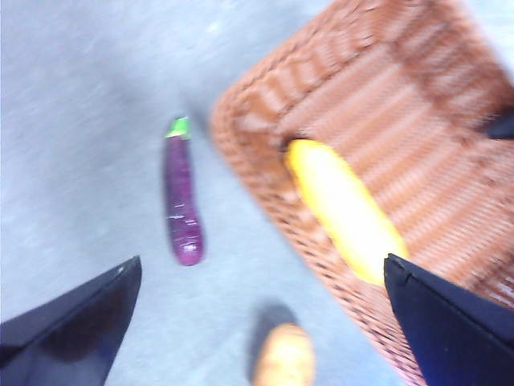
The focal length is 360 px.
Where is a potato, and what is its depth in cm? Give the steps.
Pixel: (284, 359)
Opposite edges: (259, 354), (314, 354)
Size in pixels = 314 − 259 = 55 px
Actual size ≈ 5.6 cm
Depth = focal length × actual size / size in pixels = 360 × 5.6 / 55 = 36.7 cm
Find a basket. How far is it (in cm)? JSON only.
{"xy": [449, 120], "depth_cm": 37.4}
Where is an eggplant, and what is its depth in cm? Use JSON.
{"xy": [183, 213], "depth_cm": 38.6}
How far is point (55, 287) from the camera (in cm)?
38.3
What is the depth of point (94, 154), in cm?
41.9
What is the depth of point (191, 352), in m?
0.394
